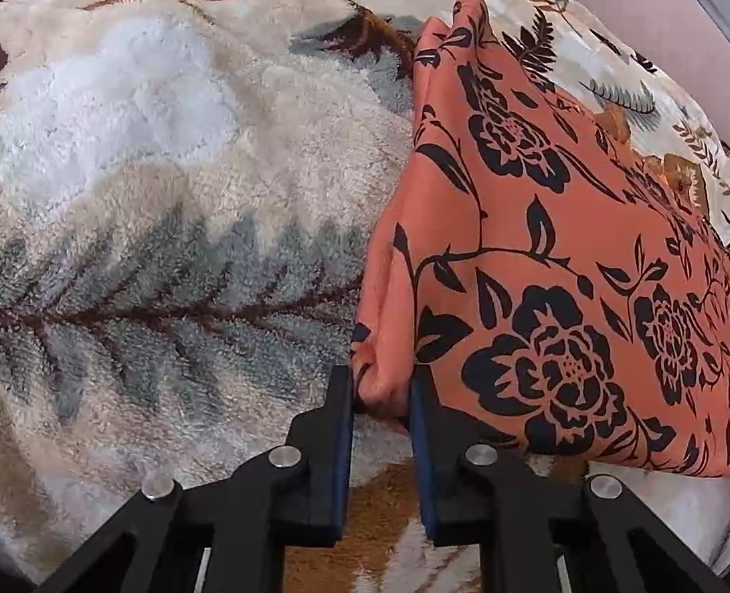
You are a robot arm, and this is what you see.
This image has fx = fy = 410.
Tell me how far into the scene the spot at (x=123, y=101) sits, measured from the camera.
12.4 cm

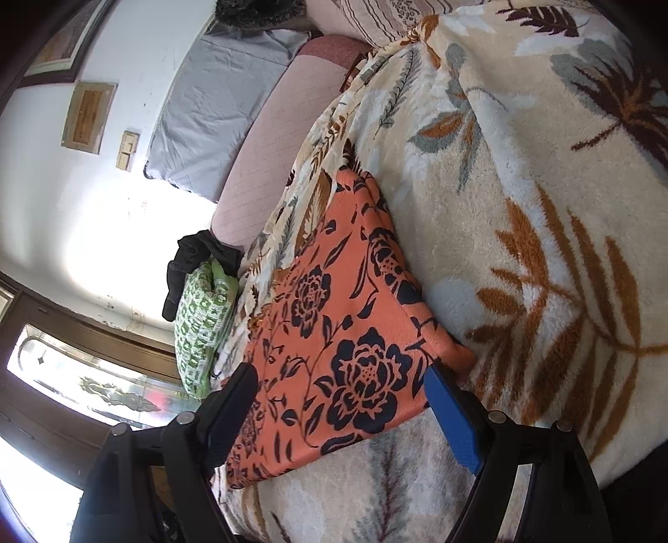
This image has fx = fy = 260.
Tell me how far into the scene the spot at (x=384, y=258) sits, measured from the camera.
16.7 cm

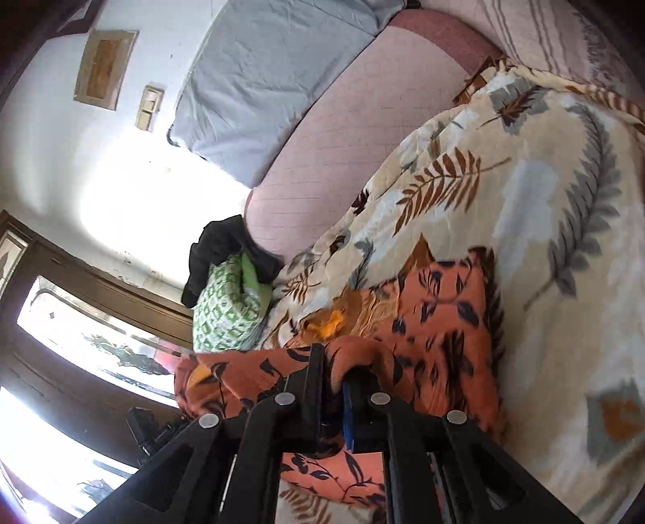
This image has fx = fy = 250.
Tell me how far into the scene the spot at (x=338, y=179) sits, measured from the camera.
46.6 cm

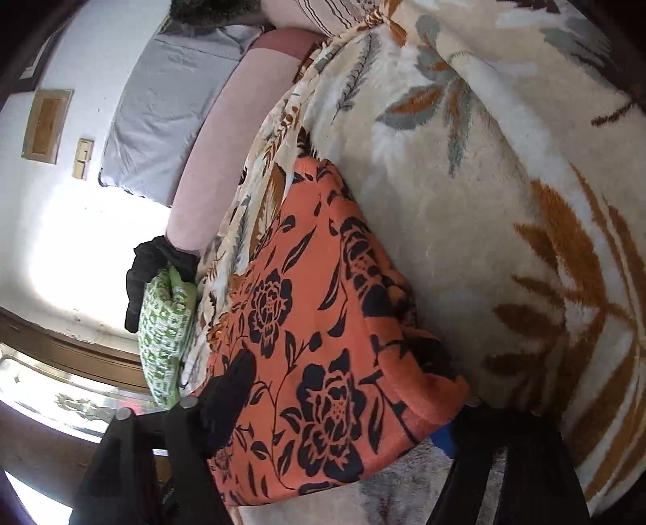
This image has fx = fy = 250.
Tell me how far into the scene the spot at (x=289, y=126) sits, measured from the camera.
41.2 cm

